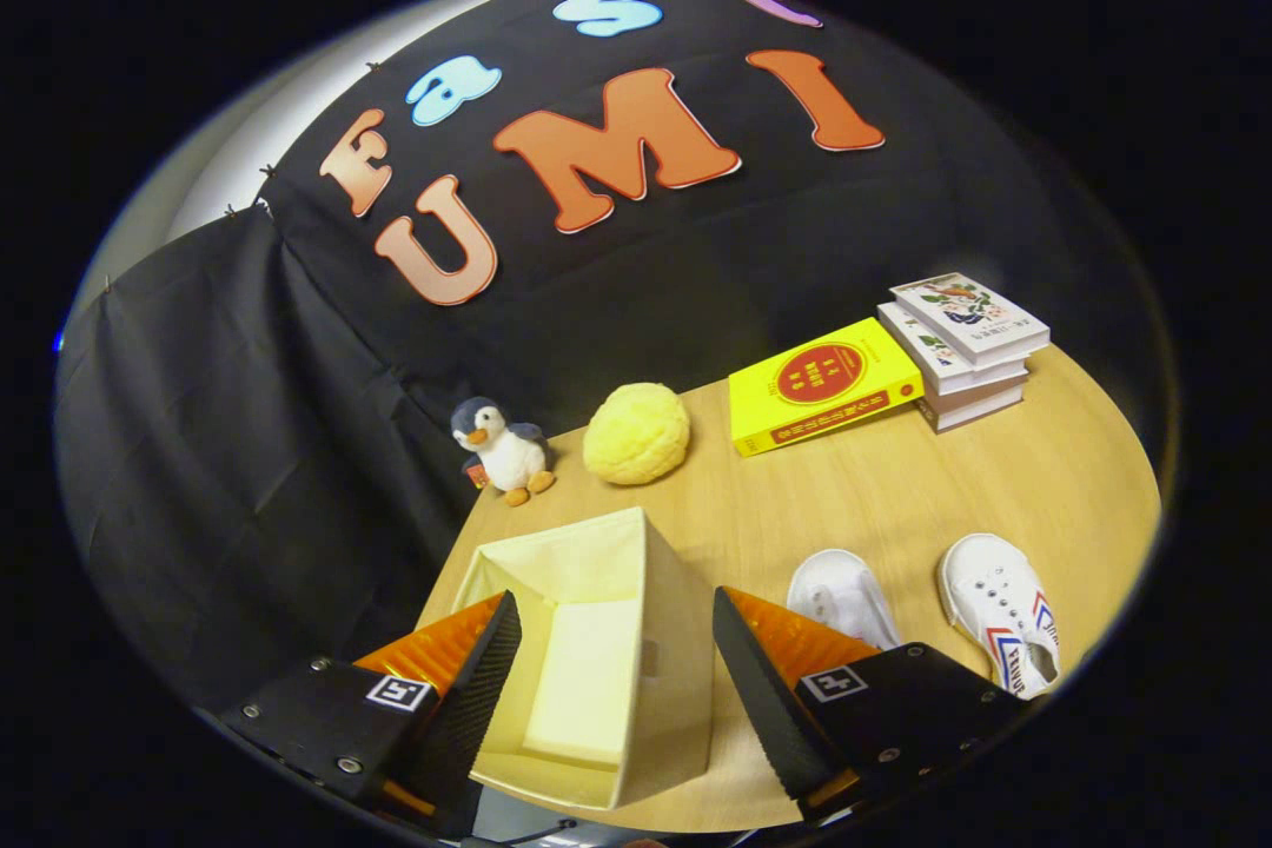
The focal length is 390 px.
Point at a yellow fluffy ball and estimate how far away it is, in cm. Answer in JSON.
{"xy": [637, 434], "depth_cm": 49.1}
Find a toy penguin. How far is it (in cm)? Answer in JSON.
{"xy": [507, 443], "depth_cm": 62.8}
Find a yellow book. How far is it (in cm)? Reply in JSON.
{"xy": [847, 375], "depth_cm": 41.8}
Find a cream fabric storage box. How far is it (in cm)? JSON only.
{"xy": [601, 726], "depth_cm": 26.6}
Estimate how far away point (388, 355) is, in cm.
91.2
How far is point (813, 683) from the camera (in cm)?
6.4
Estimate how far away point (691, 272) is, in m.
0.60
